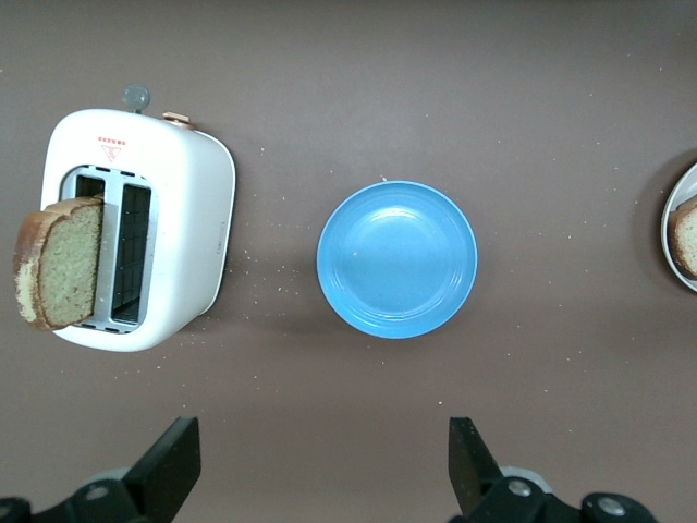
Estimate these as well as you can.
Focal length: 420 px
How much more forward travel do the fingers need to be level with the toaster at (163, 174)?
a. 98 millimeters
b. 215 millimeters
b
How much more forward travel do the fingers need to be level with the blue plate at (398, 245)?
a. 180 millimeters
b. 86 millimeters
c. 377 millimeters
c
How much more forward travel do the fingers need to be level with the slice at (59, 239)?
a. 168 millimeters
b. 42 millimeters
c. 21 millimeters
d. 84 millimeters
a
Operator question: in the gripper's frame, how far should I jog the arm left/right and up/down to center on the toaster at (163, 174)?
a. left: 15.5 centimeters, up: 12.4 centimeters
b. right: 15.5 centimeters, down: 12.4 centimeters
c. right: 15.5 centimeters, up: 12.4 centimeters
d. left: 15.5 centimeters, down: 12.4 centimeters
a
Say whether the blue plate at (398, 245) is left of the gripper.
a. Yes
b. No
b
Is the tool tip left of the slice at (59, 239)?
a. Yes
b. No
b
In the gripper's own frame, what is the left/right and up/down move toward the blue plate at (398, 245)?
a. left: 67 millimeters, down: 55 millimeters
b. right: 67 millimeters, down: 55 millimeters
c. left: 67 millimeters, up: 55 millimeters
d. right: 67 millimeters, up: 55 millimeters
d
